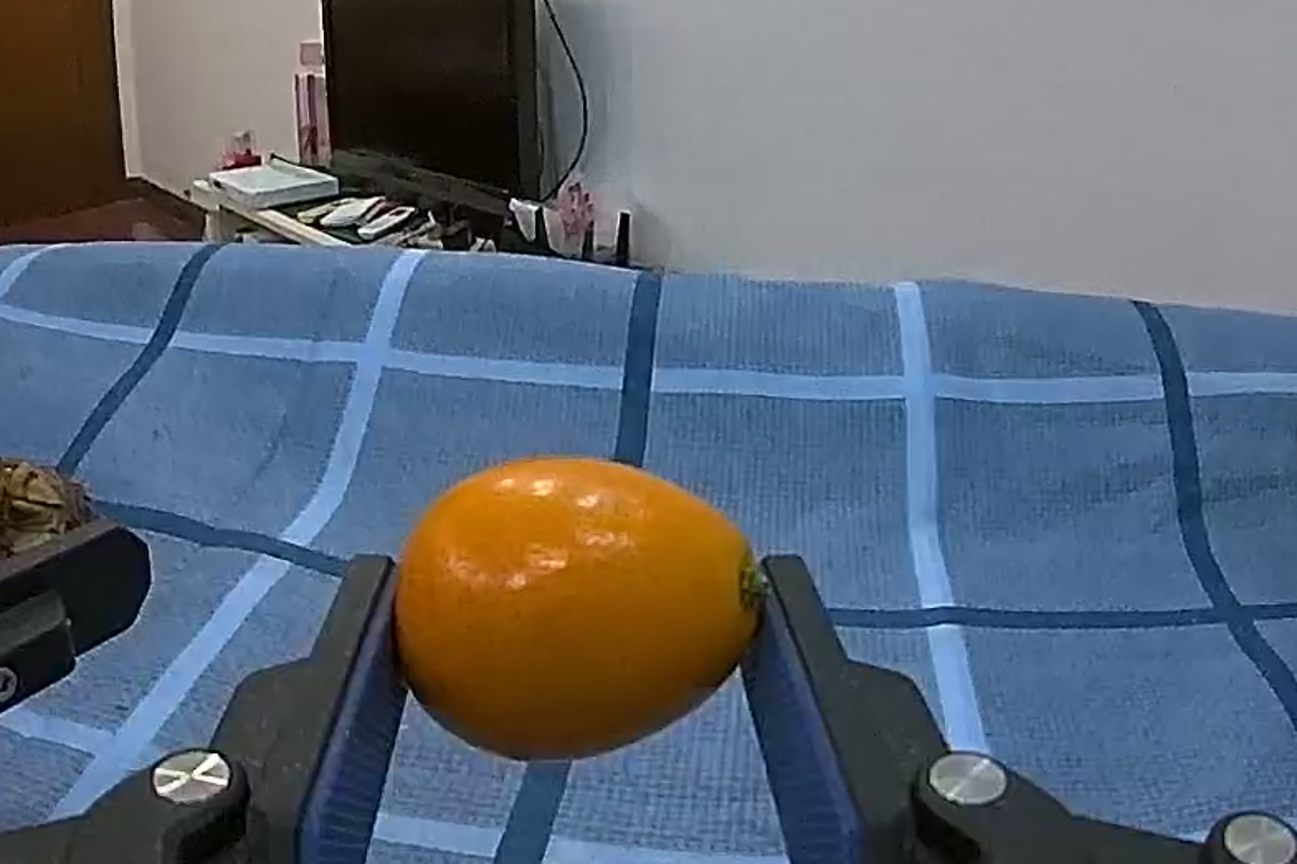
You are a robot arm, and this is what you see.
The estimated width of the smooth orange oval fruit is 4 cm.
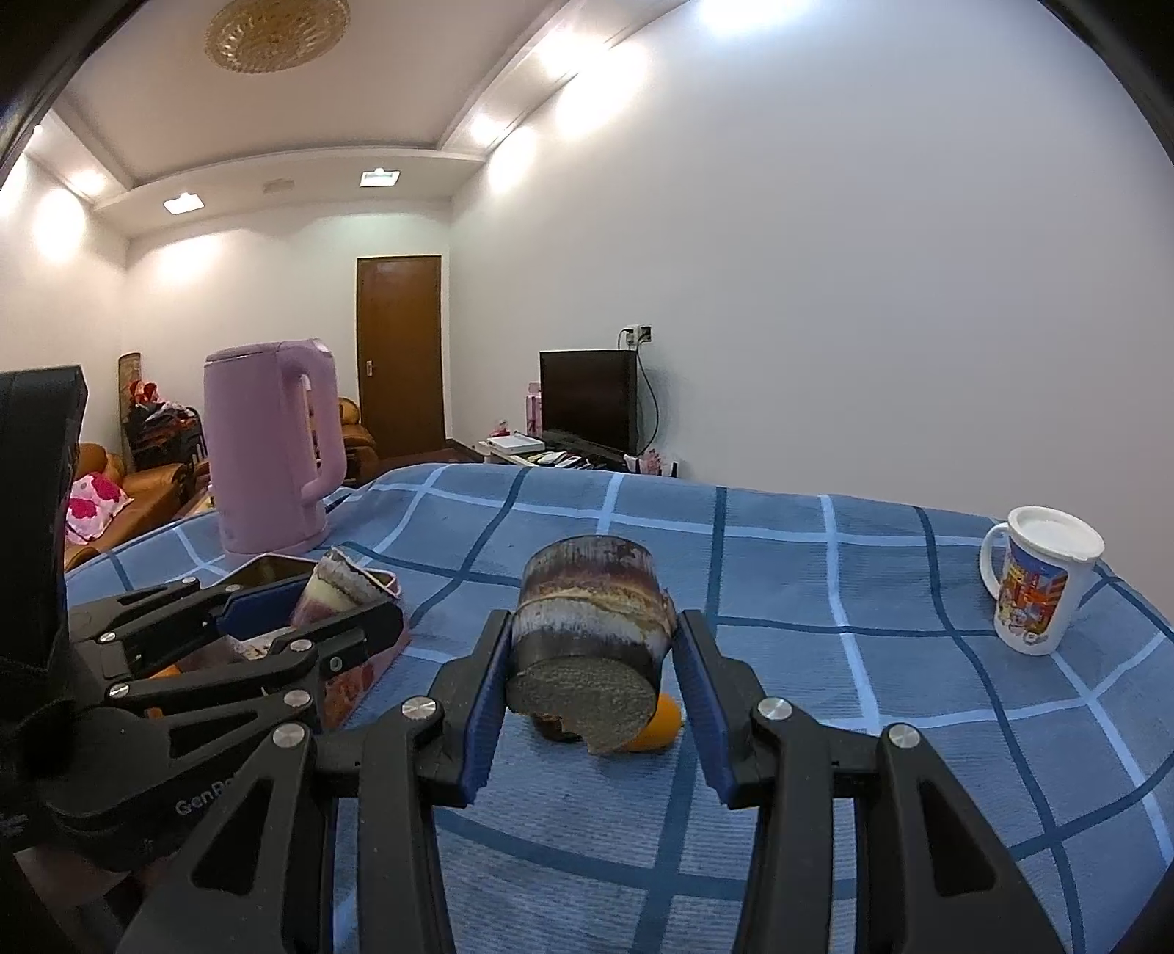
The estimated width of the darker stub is 4 cm.
